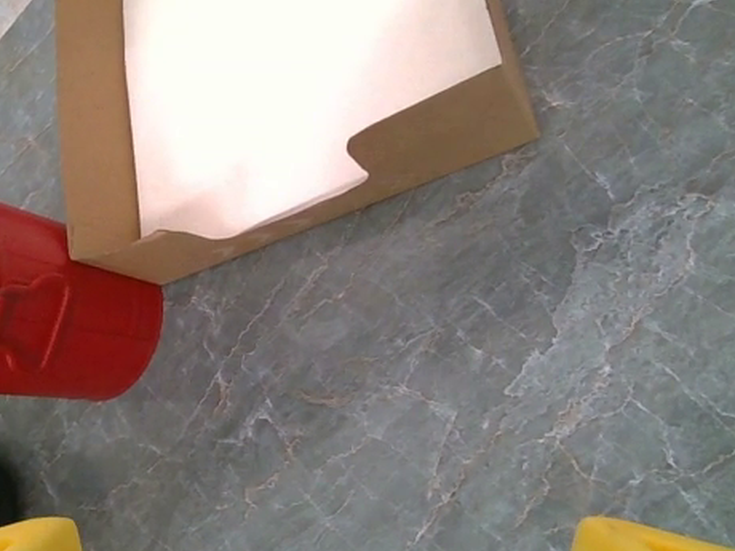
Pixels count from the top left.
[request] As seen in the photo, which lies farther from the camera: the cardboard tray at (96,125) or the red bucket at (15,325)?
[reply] cardboard tray
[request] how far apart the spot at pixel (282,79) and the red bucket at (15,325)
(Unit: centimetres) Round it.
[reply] 16
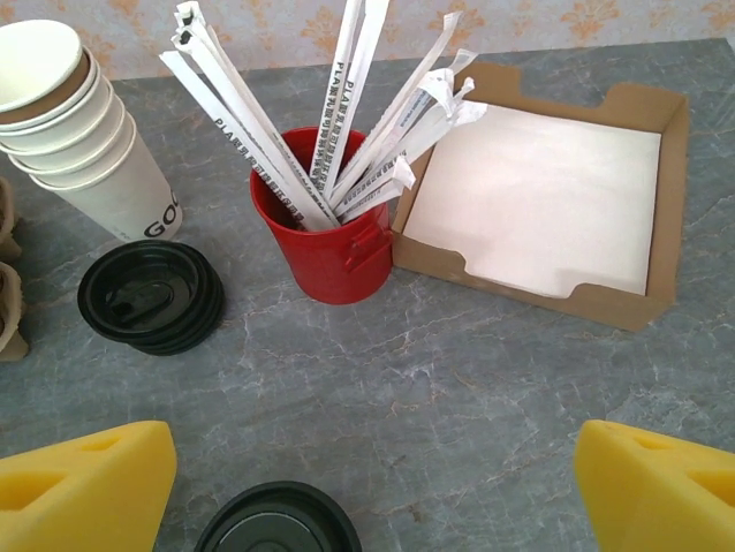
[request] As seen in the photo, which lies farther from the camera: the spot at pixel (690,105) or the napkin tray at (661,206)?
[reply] spot at pixel (690,105)
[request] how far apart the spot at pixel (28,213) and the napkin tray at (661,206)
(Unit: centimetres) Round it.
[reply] 61
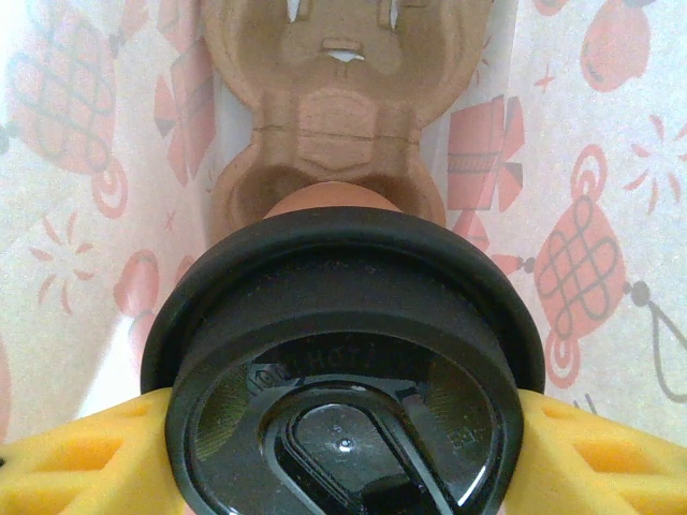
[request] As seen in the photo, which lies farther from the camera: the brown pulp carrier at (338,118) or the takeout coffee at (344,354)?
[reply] brown pulp carrier
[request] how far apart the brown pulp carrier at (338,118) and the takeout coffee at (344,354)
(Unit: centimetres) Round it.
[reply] 15
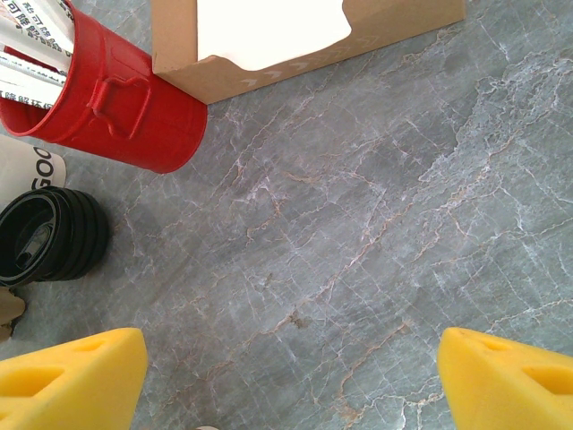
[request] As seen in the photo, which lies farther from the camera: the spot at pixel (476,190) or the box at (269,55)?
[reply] box at (269,55)
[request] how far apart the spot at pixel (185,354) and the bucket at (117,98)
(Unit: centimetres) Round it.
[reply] 20
